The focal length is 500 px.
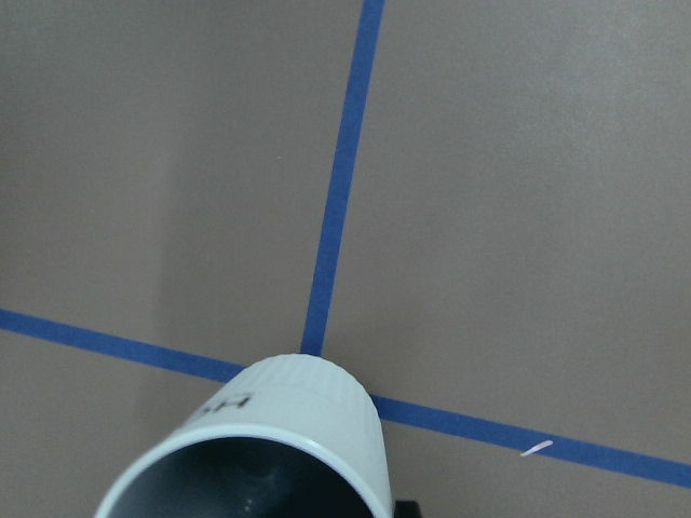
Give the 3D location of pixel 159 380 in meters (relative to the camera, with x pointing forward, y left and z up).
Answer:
(0.239, 0.090, -0.059)

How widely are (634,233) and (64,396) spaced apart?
27.8cm

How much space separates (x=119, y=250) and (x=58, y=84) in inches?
3.53

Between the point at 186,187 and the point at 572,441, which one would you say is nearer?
the point at 572,441

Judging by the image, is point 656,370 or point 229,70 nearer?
point 656,370

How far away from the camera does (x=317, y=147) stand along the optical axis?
23.5cm

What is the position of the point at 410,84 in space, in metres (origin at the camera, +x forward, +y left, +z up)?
(0.232, -0.030, 0.080)

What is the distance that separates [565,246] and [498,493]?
0.114m

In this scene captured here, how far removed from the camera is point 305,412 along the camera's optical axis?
12.3 cm

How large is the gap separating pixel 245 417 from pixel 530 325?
0.495ft

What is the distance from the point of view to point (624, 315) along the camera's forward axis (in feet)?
0.720

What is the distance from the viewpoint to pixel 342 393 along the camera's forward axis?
149 mm

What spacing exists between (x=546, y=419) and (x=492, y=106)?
0.468 feet

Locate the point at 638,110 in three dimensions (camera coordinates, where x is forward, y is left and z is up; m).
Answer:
(0.221, -0.130, 0.065)

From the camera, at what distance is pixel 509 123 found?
227 millimetres

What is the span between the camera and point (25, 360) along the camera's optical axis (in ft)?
0.809

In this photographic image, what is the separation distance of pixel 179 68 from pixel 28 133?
0.276ft

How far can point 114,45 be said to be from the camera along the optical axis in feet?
0.809

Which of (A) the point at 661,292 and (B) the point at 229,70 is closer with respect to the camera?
(A) the point at 661,292

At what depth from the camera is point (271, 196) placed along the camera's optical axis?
0.777ft

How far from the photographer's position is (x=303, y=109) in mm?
236
